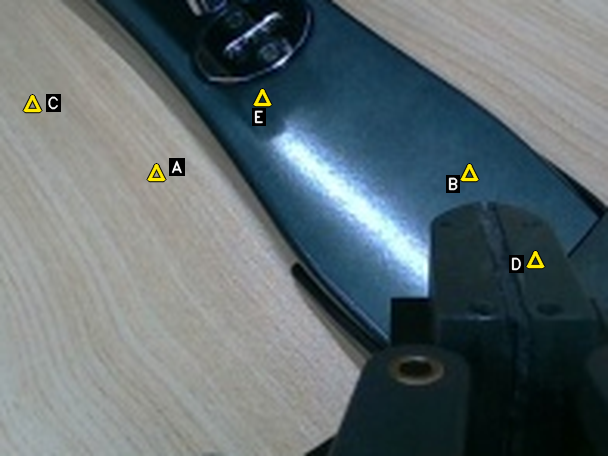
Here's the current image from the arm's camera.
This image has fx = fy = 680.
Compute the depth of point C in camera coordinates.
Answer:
182 millimeters
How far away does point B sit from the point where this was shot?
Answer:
123 millimeters
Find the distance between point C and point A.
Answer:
44 millimeters
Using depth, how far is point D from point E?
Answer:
82 millimeters
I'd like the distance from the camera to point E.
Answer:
145 millimeters
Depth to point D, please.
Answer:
78 millimeters
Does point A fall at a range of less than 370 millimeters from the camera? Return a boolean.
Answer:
True
